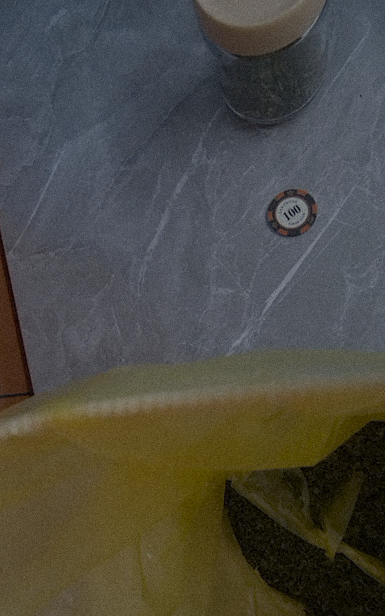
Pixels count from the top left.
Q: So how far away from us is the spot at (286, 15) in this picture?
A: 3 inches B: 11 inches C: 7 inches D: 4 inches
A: B
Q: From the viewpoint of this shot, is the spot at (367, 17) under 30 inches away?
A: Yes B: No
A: A
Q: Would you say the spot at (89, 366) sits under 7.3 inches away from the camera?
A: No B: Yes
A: A
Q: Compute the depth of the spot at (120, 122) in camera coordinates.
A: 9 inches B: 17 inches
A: B
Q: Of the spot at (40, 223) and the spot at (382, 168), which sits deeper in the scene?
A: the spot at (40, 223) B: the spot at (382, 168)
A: A
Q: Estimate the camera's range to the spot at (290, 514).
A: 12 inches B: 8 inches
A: A
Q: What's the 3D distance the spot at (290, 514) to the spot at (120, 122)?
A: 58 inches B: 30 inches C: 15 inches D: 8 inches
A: C
